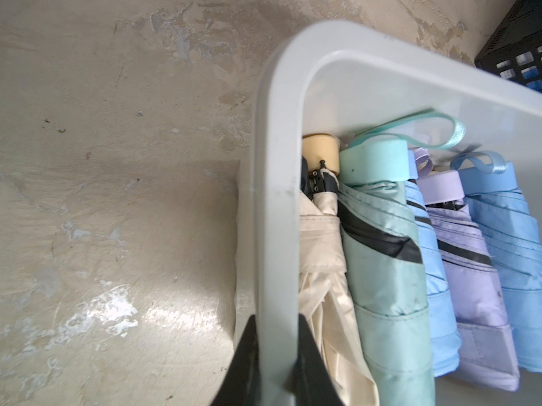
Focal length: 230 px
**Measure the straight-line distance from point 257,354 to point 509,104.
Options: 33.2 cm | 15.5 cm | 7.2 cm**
15.5 cm

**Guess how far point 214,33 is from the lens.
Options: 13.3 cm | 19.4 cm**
19.4 cm

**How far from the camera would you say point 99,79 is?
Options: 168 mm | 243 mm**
168 mm

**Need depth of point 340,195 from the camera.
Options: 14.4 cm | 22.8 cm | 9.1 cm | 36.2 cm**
14.4 cm

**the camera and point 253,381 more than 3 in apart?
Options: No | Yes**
No

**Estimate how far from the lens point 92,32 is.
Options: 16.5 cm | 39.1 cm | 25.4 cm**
16.5 cm

